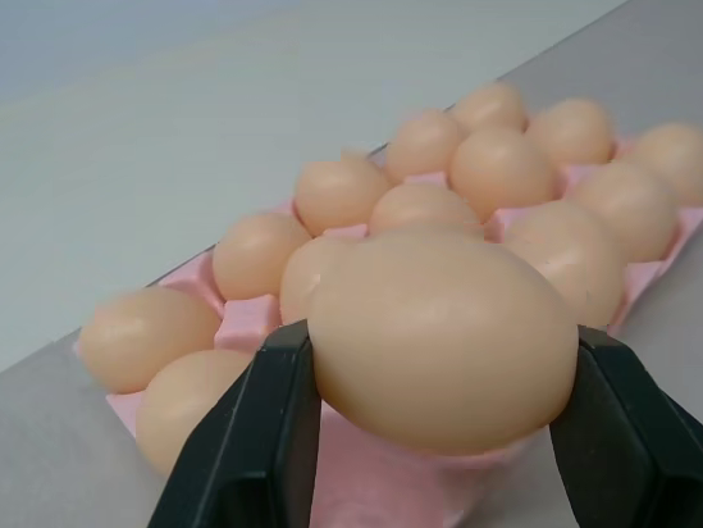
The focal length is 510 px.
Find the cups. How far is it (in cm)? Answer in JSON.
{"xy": [368, 511], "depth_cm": 13.2}
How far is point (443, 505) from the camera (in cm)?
12.3
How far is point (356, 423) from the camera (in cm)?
8.6
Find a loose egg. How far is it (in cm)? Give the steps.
Position in the image: (438, 305)
Opposite edges: (308, 326), (575, 359)
Apparent span = sqrt((575 - 308)**2 + (359 - 326)**2) = 269 px
True span ~ 4.5 cm
Distance = focal length * true span / apparent span = 510 * 4.5 / 269 = 8.5 cm
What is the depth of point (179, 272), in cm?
18.4
